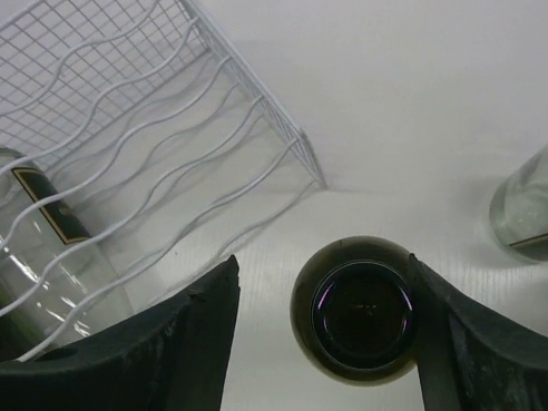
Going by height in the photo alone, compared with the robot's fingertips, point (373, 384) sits lower.
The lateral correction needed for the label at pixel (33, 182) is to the left.
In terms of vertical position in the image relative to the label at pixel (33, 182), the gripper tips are further down.
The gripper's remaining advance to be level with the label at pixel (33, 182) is 176 millimeters.
